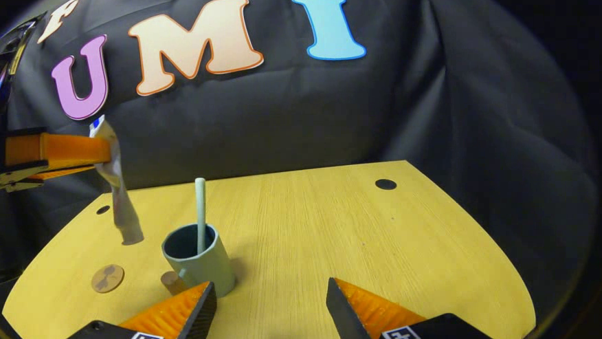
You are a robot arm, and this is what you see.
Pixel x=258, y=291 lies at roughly 25.9 centimetres from the camera.
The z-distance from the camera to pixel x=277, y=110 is 56.0 centimetres.
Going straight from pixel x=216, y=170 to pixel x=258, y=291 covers 45.0 centimetres.
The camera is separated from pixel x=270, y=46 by 48.6 centimetres.
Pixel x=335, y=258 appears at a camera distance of 31.1 centimetres.
